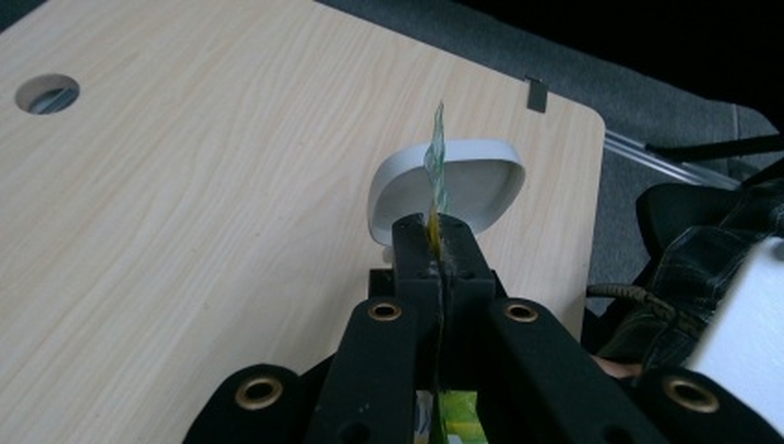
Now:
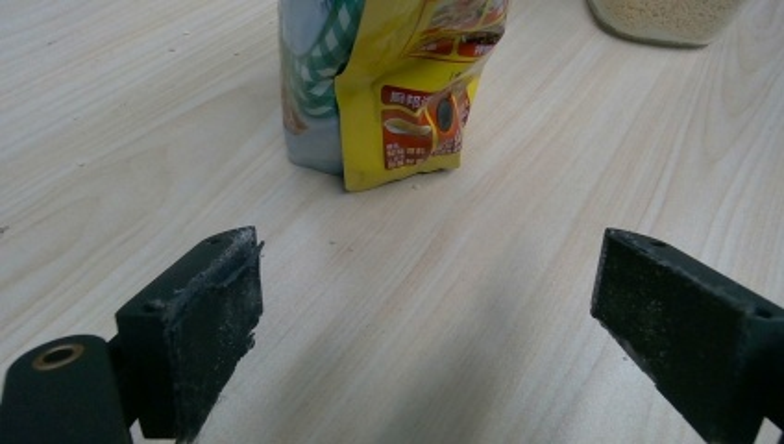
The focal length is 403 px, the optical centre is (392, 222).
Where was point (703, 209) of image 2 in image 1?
out of view
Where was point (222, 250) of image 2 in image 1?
on the gripper
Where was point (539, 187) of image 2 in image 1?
out of view
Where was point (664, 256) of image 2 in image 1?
on the gripper
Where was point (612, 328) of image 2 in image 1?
on the gripper
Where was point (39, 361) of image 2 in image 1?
on the gripper
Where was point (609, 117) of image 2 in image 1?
out of view
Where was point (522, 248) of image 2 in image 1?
out of view
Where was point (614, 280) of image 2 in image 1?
on the gripper
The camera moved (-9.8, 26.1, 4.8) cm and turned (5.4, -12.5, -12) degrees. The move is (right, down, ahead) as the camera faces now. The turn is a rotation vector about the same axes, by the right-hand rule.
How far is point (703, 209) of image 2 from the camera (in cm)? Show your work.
Same point in image 1: out of view, so can't triangulate
Depth by eye ≈ 16.4 cm
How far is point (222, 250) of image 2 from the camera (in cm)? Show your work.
Same point in image 1: it moves with the camera, so can't triangulate
Depth by eye ≈ 8.1 cm
